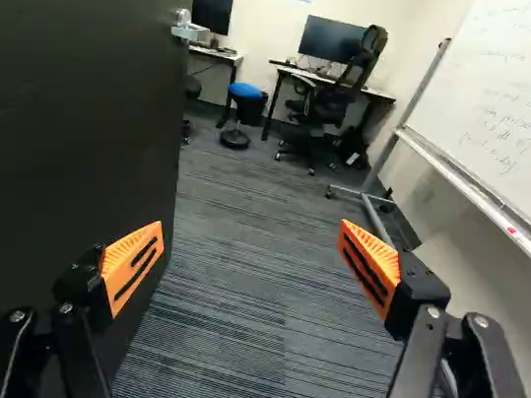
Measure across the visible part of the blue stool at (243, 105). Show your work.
Actual size ≈ 63.0 cm
Edge pixels: (230, 146), (251, 84)
Size in pixels = sqrt((251 - 230)^2 + (146 - 84)^2) = 65 px
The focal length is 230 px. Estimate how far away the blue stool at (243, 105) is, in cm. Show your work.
Distance from the camera = focal length * actual size / size in pixels = 230 * 63.0 / 65 = 222.9 cm
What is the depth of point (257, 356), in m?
0.89
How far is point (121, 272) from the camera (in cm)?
13.4
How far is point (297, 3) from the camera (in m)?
2.52
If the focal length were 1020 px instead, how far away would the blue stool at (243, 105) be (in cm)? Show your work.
Distance from the camera = focal length * actual size / size in pixels = 1020 * 63.0 / 65 = 988.6 cm
